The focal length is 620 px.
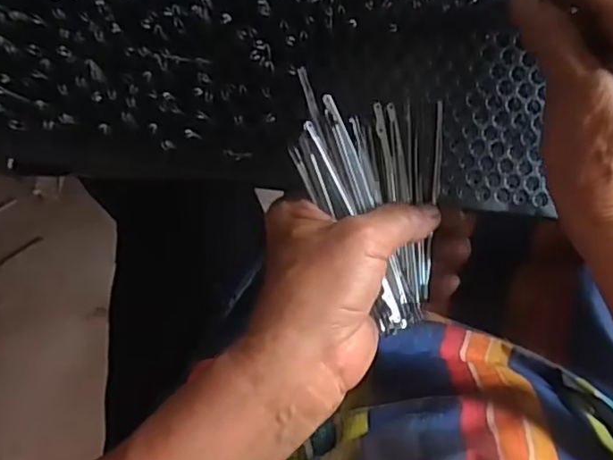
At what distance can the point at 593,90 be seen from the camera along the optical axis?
0.247 metres

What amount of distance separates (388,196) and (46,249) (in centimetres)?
77.3

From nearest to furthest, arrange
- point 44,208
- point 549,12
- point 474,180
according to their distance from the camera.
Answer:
point 549,12 → point 474,180 → point 44,208

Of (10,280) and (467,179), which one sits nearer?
(467,179)

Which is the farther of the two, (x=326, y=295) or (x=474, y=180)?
(x=474, y=180)

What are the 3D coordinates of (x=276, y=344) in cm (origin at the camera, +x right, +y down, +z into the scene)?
(-1.1, 4.9, 26.5)

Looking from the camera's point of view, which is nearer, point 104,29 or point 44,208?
point 104,29

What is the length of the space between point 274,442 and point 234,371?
39 mm

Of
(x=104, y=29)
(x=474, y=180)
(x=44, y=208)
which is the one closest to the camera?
(x=104, y=29)

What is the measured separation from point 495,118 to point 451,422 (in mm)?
177

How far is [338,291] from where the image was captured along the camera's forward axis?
0.270 meters

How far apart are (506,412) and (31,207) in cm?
82.6

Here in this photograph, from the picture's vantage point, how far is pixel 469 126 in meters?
0.359

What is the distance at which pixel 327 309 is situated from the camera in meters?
0.268

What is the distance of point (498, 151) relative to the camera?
36.1 cm

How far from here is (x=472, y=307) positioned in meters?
0.496

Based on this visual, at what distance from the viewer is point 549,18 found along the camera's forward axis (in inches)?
10.13

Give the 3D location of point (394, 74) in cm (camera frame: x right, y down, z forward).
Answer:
(5.2, -8.8, 35.3)

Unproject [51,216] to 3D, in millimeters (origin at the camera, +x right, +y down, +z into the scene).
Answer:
(-362, -17, 970)

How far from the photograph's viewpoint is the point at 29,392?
972 mm

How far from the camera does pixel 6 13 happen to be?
1.060 ft

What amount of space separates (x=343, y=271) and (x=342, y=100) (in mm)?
124

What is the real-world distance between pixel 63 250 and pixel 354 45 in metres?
0.741
